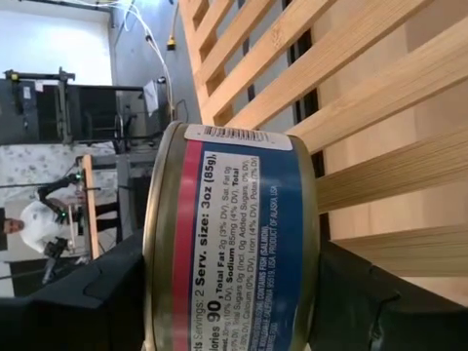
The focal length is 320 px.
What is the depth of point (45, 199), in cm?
301.9
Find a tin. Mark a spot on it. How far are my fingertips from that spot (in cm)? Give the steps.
Where the fingertips would meet: at (225, 234), depth: about 11.0 cm
Tin: at (230, 233), depth: about 7.7 cm
Ahead = object depth - fingertip depth = 7.7 - 11.0 = -3.3 cm
Right of the fingertips: about -0.2 cm
Down from the fingertips: about -0.6 cm
Total distance = sqrt(ahead^2 + right^2 + down^2) = sqrt((-3.3)^2 + (-0.2)^2 + (-0.6)^2) = 3.4 cm
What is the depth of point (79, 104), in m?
3.143
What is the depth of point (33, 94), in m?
2.638
